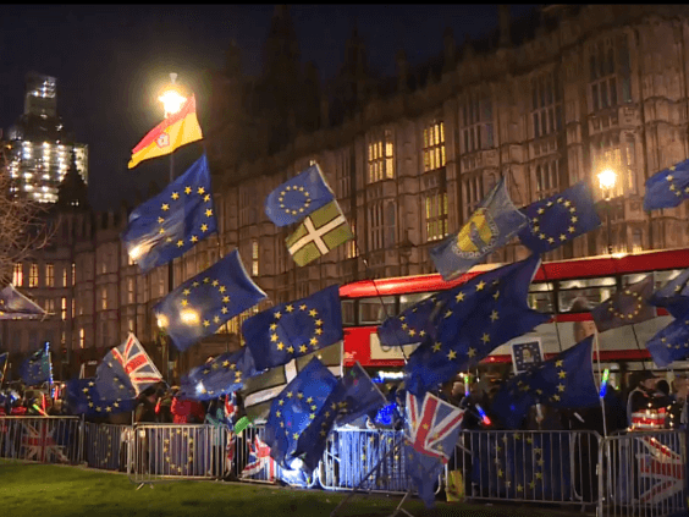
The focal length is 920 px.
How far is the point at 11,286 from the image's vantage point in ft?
77.0

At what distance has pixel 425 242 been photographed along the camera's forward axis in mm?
40384

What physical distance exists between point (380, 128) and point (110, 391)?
30.1 metres

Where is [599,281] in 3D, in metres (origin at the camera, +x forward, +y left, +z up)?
(18.84, -5.27, -0.48)

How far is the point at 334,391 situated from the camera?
10429 mm

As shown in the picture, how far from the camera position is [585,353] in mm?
10629

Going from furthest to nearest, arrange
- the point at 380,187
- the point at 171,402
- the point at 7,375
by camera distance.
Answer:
the point at 7,375 > the point at 380,187 > the point at 171,402

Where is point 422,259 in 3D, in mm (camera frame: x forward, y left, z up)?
(39921, -3382, -53)

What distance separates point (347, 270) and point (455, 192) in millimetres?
9509

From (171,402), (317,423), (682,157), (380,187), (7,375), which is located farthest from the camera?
(7,375)

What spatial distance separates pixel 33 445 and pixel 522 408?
12404 mm

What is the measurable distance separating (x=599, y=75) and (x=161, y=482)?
2337 centimetres

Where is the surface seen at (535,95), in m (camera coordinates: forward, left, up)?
(35.40, -7.42, 6.30)

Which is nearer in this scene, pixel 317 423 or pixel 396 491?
pixel 317 423

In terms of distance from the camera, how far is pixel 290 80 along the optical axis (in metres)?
67.5

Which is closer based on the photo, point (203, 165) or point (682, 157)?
point (203, 165)

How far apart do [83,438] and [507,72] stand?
79.4 feet

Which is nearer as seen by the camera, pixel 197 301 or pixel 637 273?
pixel 197 301

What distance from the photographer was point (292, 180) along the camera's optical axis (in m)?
11.9

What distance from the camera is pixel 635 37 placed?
31.2 metres

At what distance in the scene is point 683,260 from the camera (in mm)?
17759

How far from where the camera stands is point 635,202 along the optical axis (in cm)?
3026

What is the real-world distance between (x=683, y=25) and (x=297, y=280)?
25033 millimetres
